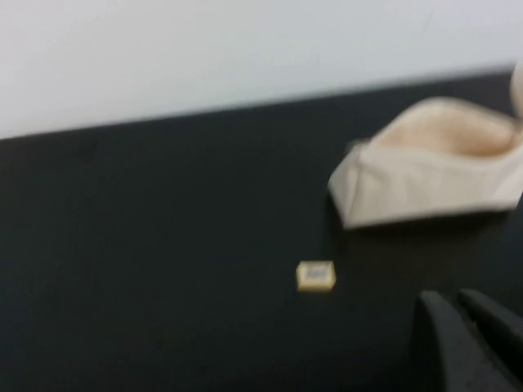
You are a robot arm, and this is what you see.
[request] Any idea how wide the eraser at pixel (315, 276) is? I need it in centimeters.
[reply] 3.6 cm.
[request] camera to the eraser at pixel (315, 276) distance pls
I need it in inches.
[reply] 18.2 in.
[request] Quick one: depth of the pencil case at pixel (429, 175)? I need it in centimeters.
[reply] 45.5 cm.
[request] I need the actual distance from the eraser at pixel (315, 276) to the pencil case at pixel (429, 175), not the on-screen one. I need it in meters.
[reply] 0.139 m.
